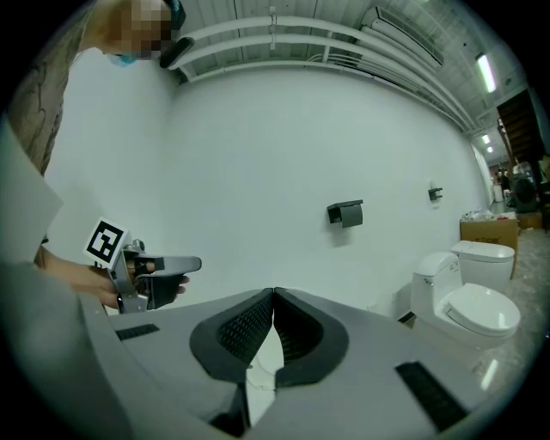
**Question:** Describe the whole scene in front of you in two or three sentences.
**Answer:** A wide, fisheye view shows a room with plain white walls, two white toilets on the right and dark holders mounted on the wall. My gripper's dark jaws are at the bottom, while a person on the left has a hand in another gripper device with a black-and-white square marker. Pipes and lights run along the ceiling, and a cardboard box and other clutter sit farther back on the right.

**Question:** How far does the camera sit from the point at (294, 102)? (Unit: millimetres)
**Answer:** 759 millimetres, roughly.

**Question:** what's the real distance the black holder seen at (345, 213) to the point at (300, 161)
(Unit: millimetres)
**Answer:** Close to 401 millimetres.

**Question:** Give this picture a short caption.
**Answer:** Gripper view of a room with toilets

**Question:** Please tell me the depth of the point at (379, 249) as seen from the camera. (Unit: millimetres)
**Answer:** Roughly 705 millimetres.

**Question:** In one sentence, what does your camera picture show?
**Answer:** It shows a gripper in front of a white wall with dark wall-mounted holders, with white toilets to the right and a person using another gripper device on the left.

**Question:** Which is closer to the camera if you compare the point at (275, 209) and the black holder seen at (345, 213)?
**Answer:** The closer one is the black holder seen at (345, 213).

